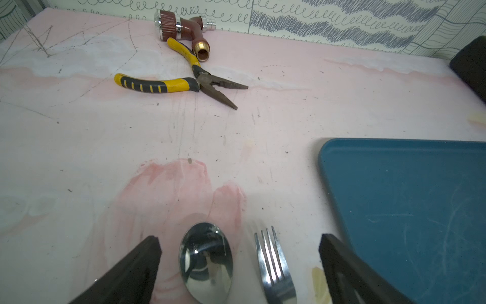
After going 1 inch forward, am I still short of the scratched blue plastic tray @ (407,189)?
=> Yes.
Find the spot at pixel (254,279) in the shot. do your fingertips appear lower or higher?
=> In the shot, the fingertips appear higher than the spot at pixel (254,279).
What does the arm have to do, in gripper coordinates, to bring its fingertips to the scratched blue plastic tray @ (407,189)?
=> Move 18 centimetres right, 3 centimetres down and 8 centimetres forward.
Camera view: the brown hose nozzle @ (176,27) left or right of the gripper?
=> Left, judging by the image.
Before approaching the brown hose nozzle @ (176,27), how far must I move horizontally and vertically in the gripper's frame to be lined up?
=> In the tool frame, pointing the fingers straight at the brown hose nozzle @ (176,27) calls for a shift of 10 centimetres left and 13 centimetres up.
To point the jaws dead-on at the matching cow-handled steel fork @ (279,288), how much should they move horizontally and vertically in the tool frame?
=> Move 3 centimetres right and 6 centimetres down.
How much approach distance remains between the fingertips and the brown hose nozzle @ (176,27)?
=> Around 26 centimetres forward.
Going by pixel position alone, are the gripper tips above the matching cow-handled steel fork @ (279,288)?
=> Yes.
